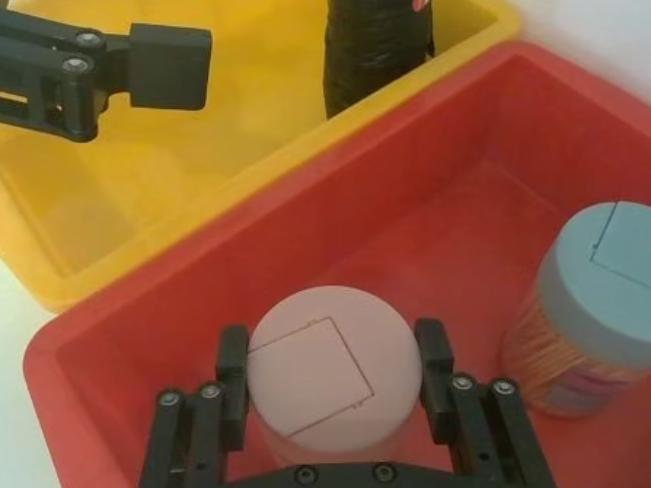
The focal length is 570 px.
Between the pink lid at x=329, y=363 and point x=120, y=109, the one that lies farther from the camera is point x=120, y=109.
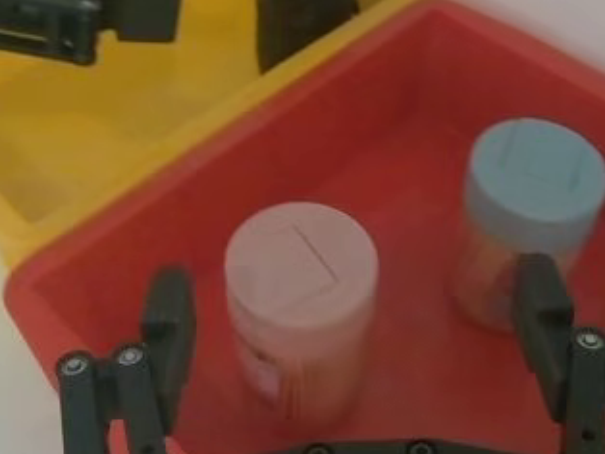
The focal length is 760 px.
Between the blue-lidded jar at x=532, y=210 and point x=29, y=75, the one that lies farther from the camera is point x=29, y=75.
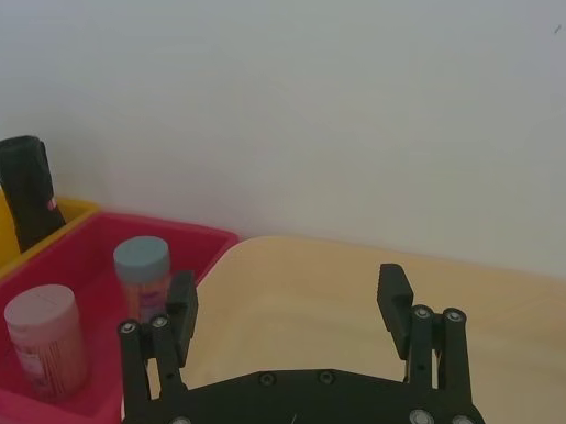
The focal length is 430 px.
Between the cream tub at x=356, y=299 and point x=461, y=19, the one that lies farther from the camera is the cream tub at x=356, y=299.
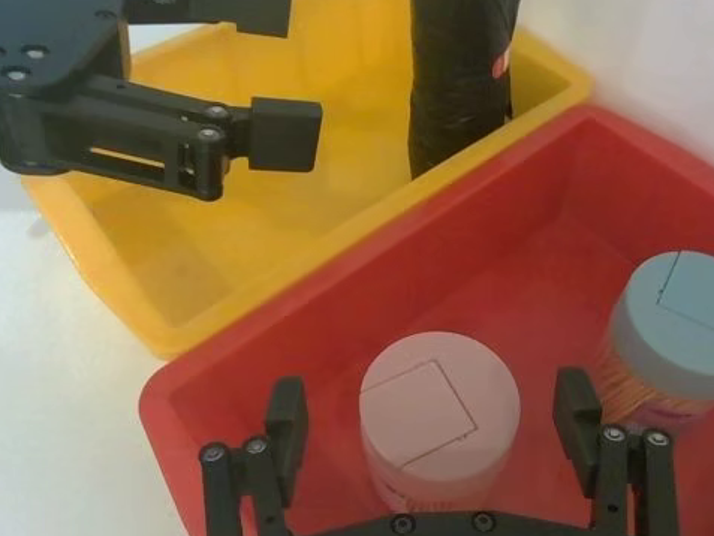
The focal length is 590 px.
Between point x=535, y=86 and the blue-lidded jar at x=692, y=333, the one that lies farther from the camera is point x=535, y=86.
